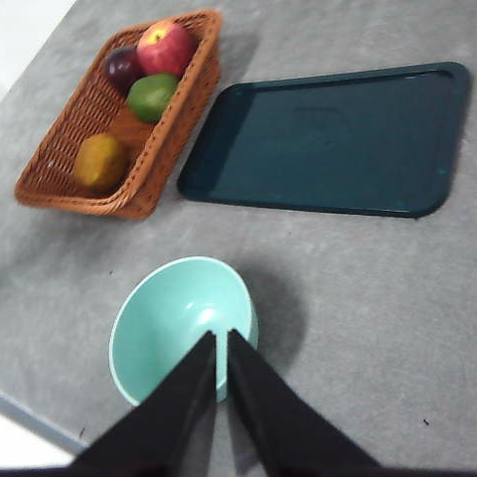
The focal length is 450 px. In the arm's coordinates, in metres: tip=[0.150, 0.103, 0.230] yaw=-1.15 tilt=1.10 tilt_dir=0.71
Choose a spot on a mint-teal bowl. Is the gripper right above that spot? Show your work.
Mint-teal bowl: at (195, 295)
Spot straight below the gripper: below the picture
Error right in the picture: about -0.124 m
Error up in the picture: about 0.143 m
Picture right, in the arm's axes = (cos(yaw), sin(yaw)) = (cos(-1.15), sin(-1.15)) = (0.408, -0.913)
Picture up, in the arm's axes = (-sin(yaw), cos(yaw)) = (0.913, 0.408)
Move = error right * picture right + error up * picture up = -0.124 * (0.408, -0.913) + 0.143 * (0.913, 0.408) = (0.080, 0.172) m
New position = tip + move = (0.150, 0.103) + (0.080, 0.172) = (0.230, 0.275) m
Distance to move = sqrt(0.080^2 + 0.172^2) = 0.190 m
Lined up (within 0.02 m)? 0.190 >= 0.02, so no
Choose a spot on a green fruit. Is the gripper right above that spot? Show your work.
Green fruit: at (150, 93)
Spot straight below the gripper: below the picture
Error right in the picture: about -0.162 m
Error up in the picture: about 0.388 m
Picture right, in the arm's axes = (cos(yaw), sin(yaw)) = (cos(-1.15), sin(-1.15)) = (0.408, -0.913)
Picture up, in the arm's axes = (-sin(yaw), cos(yaw)) = (0.913, 0.408)
Move = error right * picture right + error up * picture up = -0.162 * (0.408, -0.913) + 0.388 * (0.913, 0.408) = (0.288, 0.306) m
New position = tip + move = (0.150, 0.103) + (0.288, 0.306) = (0.438, 0.409) m
Distance to move = sqrt(0.288^2 + 0.306^2) = 0.420 m
Lined up (within 0.02 m)? 0.420 >= 0.02, so no
